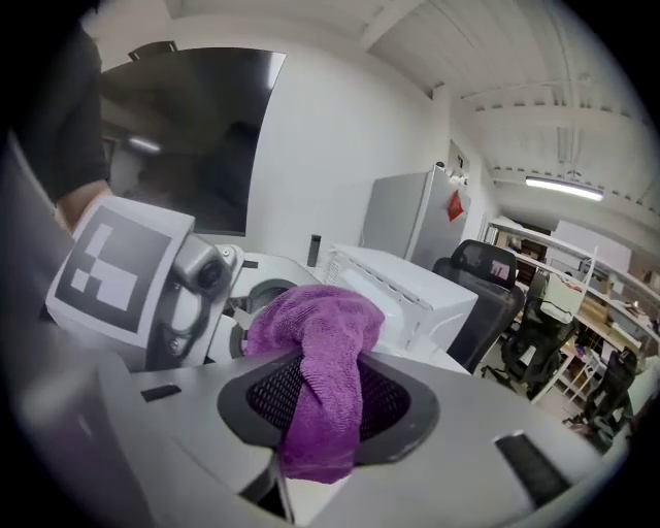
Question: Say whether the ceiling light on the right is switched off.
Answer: No, it is on.

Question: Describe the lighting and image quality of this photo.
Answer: The room is brightly lit with a ceiling light on, and the wide fisheye view is somewhat soft with dark corners.

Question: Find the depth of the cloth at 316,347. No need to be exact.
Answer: The cloth at 316,347 lies at roughly 0.08 metres from the camera.

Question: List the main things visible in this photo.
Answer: A purple cloth, a gripper with a black-and-white marker, a white microwave-like box, a large dark screen, a grey cabinet or fridge, office chairs and shelves are visible.

